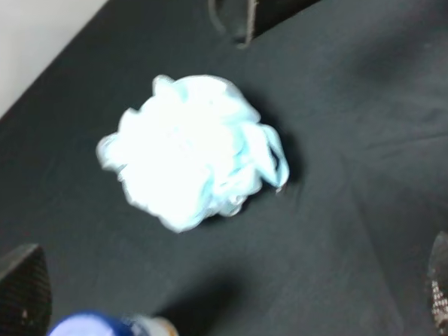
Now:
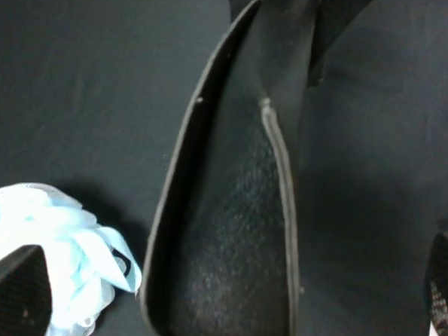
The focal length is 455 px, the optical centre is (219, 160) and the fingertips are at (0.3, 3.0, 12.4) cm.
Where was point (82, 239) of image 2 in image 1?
[246, 129]
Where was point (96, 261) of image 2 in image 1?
[254, 151]
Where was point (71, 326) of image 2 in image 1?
[224, 199]
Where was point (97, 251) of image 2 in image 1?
[257, 143]
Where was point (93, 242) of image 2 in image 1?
[255, 134]
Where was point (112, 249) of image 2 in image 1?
[269, 145]
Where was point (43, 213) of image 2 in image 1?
[220, 101]
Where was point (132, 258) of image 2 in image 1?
[282, 156]
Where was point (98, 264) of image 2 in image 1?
[255, 154]
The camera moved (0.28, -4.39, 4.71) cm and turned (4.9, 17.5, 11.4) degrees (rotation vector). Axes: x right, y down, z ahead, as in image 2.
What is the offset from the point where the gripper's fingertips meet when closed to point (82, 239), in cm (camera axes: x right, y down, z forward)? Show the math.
Match in image 1: (246, 129)
Lens distortion: small
Corrected for the turn = (246, 129) rotated by (-4.9, -17.5, -11.4) degrees = (103, 177)
Disparity in y = 177 - 239 = -62 px
Pixels from centre = 177 - 160 = 17 px
Depth = (focal length * move down - pixels from centre * move ahead) / disparity = (455 * (-4.39) - 17 * 4.71) / (-62) = (-1997.45 - 80.07) / (-62) = -2077.52 / (-62) = 33.5 cm
Right of the camera = (x - centre x) * depth / focal length = (82 - 219) * 33.5 / 455 = -10.1 cm
Down from the camera = (y - centre y) * depth / focal length = (239 - 160) * 33.5 / 455 = 5.8 cm
Offset = (right, down, depth) - fingertips = (-10.1, 5.8, 33.5) - (0.3, 3.0, 12.4) = (-10.4, 2.8, 21.1) cm
Would the fingertips close on that exact spot? no
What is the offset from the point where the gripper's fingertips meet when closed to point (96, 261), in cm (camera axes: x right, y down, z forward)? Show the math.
Match in image 1: (254, 151)
Lens distortion: small
Corrected for the turn = (254, 151) rotated by (-4.9, -17.5, -11.4) degrees = (115, 197)
Disparity in y = 197 - 261 = -64 px
Pixels from centre = 197 - 160 = 37 px
Depth = (focal length * move down - pixels from centre * move ahead) / disparity = (455 * (-4.39) - 37 * 4.71) / (-64) = (-1997.45 - 174.27) / (-64) = -2171.72 / (-64) = 33.9 cm
Right of the camera ≈ -9.0 cm
Down from the camera ≈ 7.4 cm
Offset = (right, down, depth) - fingertips = (-9.0, 7.4, 33.9) - (0.3, 3.0, 12.4) = (-9.3, 4.4, 21.5) cm
Would the fingertips close on that exact spot? no
